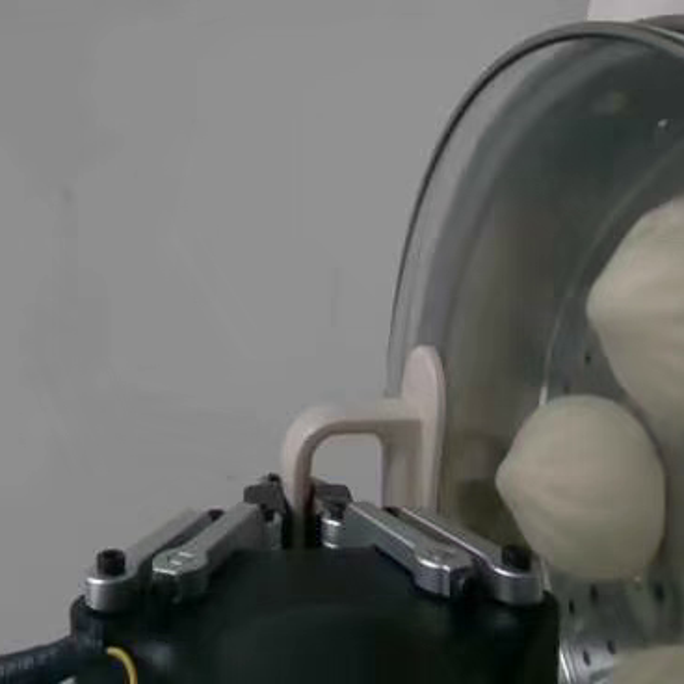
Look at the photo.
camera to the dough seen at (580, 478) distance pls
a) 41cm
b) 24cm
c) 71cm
b
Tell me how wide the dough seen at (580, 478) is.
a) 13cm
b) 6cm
b
